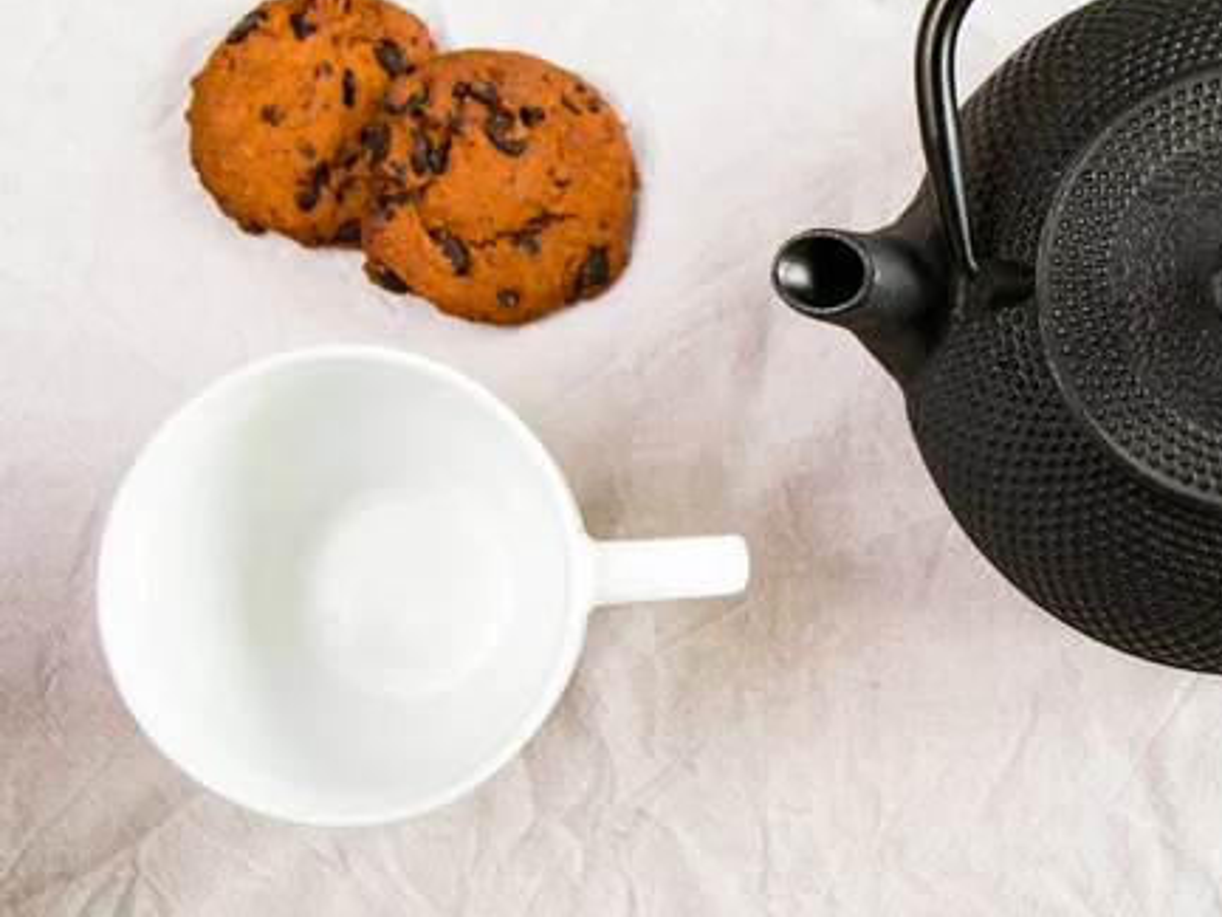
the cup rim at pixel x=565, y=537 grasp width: 4 inches.
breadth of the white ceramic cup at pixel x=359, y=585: 4 inches.
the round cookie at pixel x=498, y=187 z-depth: 22 inches.
